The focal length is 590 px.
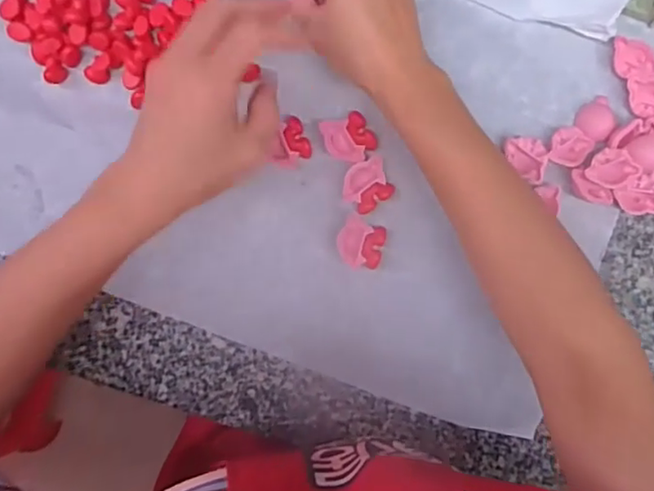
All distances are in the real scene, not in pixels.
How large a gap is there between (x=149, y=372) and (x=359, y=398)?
15.6cm

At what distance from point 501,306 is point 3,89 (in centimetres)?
37.5

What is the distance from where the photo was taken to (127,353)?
44.5 cm

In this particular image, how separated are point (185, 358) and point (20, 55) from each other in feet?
0.80

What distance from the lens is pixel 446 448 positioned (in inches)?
17.39

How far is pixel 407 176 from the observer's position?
1.426ft

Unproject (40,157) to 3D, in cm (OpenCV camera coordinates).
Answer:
(-20.7, -6.4, 44.1)

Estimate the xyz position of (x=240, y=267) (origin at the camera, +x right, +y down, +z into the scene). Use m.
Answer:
(-0.064, 0.017, 0.446)

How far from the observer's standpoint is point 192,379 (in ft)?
1.46

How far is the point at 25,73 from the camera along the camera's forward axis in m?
0.43

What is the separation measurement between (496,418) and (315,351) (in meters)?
0.15

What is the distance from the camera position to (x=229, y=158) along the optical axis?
1.073 feet

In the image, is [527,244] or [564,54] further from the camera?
[564,54]

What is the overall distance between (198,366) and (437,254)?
0.640 ft

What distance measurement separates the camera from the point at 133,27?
0.42 metres

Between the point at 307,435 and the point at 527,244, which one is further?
the point at 307,435

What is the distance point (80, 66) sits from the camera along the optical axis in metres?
0.44

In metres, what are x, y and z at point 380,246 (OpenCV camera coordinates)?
(0.039, 0.001, 0.425)

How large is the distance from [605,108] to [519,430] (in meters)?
0.25

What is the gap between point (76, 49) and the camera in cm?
43.1
